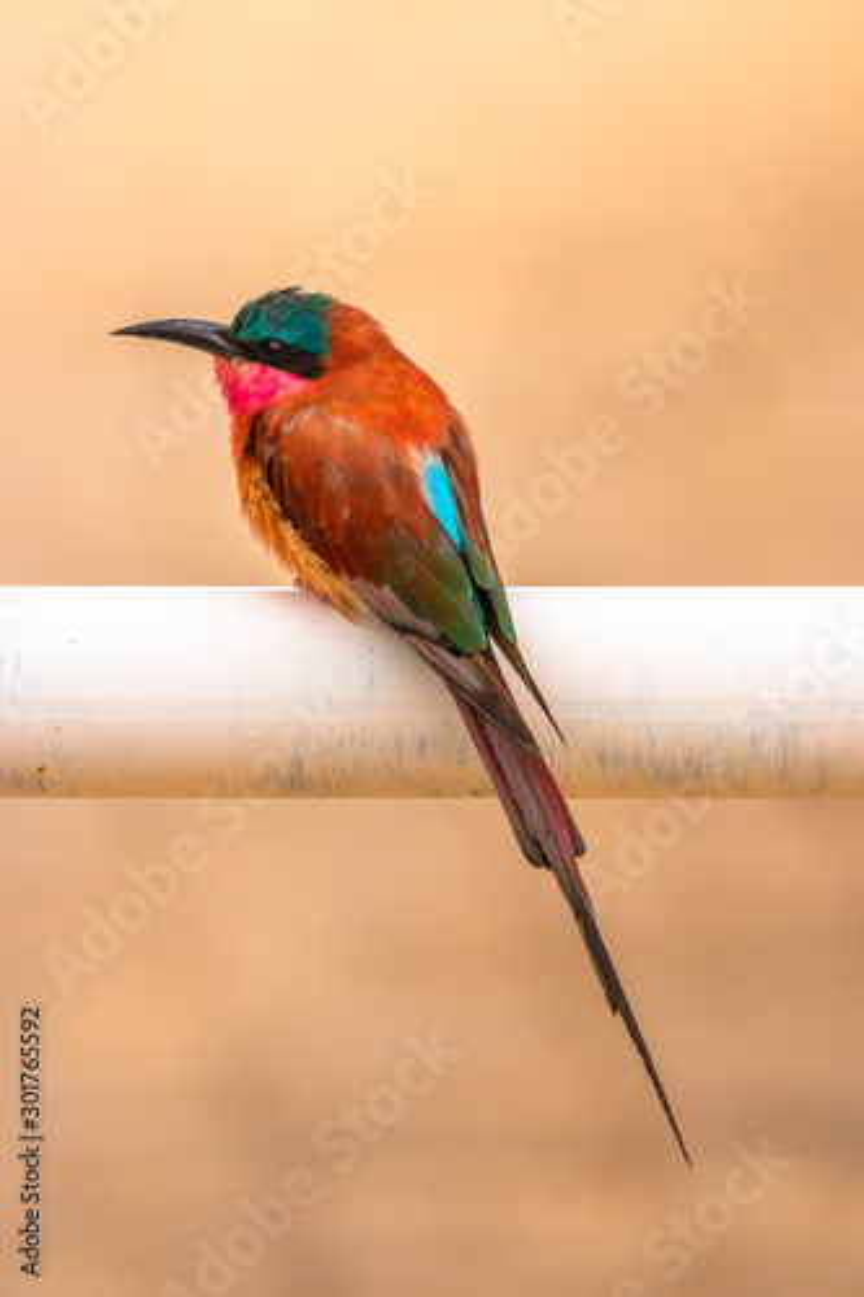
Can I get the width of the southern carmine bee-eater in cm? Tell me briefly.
6.0 centimetres
